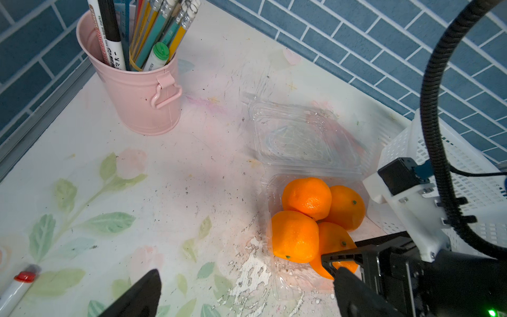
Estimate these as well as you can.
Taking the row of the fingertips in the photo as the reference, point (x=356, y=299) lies below it.
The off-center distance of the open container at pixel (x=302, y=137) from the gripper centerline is 4.6 inches right.
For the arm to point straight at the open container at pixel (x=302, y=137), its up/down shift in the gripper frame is 1.1 inches down.
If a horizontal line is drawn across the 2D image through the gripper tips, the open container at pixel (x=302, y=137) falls above it.
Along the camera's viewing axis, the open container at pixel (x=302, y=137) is 15.1 inches out.
